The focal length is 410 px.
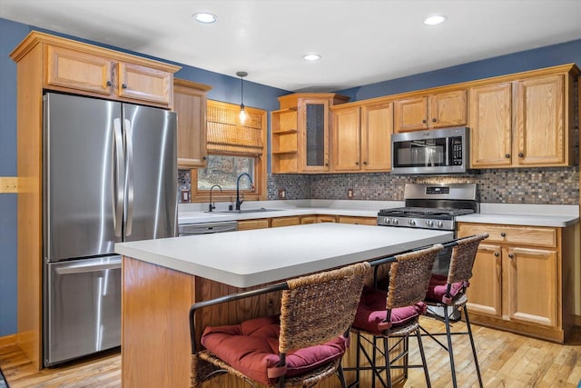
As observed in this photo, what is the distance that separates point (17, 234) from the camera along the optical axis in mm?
3018

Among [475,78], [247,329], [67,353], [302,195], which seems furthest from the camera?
[302,195]

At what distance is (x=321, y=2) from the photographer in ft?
9.02

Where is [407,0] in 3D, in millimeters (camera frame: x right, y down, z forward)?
(768, -1273, 2727)

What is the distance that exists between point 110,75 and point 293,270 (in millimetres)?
2256

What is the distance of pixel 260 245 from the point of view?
1.84m

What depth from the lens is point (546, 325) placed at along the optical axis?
308cm

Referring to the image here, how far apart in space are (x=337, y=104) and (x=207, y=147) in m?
1.59

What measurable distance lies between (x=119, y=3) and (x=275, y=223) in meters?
2.29

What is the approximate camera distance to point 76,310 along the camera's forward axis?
2.70 meters

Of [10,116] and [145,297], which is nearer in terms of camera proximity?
[145,297]

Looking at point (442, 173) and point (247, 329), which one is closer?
point (247, 329)

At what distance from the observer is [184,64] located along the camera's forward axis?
411 centimetres

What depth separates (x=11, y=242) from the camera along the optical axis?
3.01 meters

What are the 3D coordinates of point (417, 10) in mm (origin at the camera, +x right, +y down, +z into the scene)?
(877, -1270, 2867)

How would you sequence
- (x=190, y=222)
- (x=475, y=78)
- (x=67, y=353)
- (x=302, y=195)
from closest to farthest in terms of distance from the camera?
(x=67, y=353) → (x=190, y=222) → (x=475, y=78) → (x=302, y=195)

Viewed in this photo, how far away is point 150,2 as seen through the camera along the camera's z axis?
2719 mm

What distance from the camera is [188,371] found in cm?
152

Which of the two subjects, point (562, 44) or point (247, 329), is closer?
point (247, 329)

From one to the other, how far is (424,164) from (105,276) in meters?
2.96

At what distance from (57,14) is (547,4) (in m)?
3.36

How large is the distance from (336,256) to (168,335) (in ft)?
2.39

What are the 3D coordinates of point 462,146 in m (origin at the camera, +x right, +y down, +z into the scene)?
(1.55, -0.43, 3.74)
